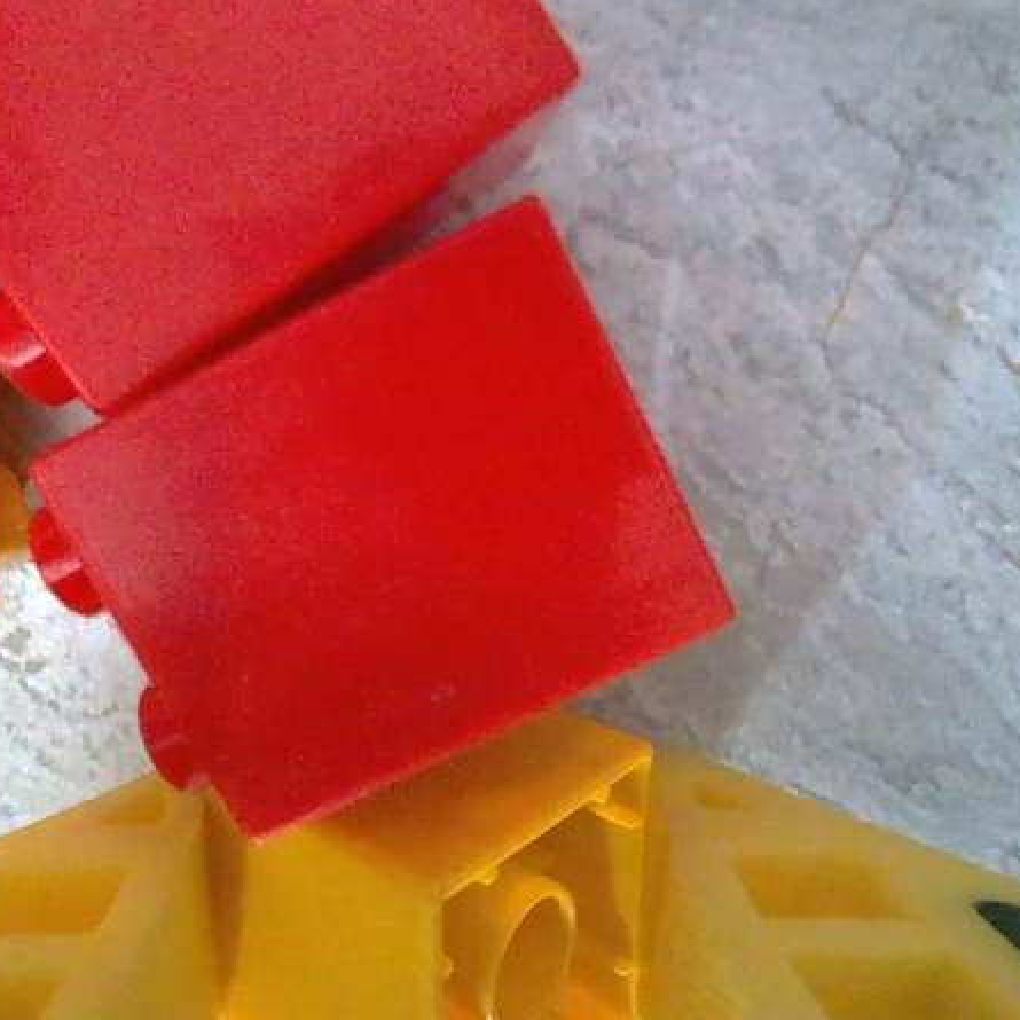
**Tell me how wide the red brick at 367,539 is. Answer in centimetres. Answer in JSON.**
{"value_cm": 3.7}

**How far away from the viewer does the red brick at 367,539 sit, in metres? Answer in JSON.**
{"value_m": 0.060}

